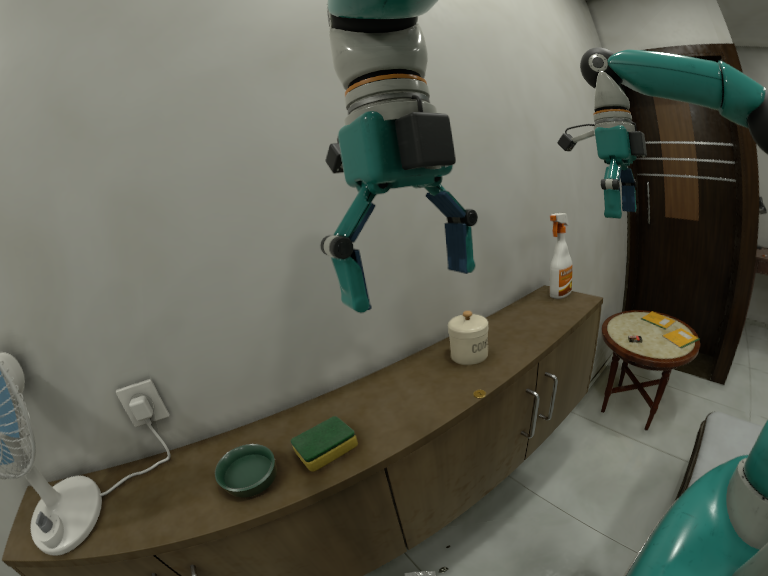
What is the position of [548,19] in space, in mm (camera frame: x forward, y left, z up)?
(865, -742, 1212)

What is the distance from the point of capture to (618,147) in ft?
1.020

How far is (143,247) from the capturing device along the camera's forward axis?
1.301ft

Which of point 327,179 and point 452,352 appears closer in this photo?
point 327,179

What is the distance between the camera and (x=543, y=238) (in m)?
0.966

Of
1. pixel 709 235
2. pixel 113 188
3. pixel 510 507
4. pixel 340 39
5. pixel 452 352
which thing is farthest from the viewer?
pixel 709 235

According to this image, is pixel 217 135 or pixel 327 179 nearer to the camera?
pixel 217 135

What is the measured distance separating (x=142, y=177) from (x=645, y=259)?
278.4cm

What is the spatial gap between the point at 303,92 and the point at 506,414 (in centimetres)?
78.0

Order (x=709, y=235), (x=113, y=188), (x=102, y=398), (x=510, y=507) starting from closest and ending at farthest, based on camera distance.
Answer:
(x=113, y=188) → (x=102, y=398) → (x=510, y=507) → (x=709, y=235)

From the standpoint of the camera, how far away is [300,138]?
1.656 feet

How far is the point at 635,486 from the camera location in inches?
33.49

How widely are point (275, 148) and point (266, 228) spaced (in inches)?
5.74

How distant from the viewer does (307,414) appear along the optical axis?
1.836 feet

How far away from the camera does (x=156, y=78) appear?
13.32 inches

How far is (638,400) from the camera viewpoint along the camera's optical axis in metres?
1.333

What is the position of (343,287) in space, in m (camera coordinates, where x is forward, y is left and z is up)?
(0.213, 0.028, 0.000)

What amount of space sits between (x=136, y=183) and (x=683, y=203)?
8.971 ft

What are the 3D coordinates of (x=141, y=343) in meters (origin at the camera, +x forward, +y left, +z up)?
(0.414, 0.423, -0.097)

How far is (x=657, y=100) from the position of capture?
1.253 meters

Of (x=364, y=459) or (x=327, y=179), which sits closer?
(x=364, y=459)

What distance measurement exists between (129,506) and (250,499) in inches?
9.84

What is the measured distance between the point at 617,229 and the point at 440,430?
1.732 m
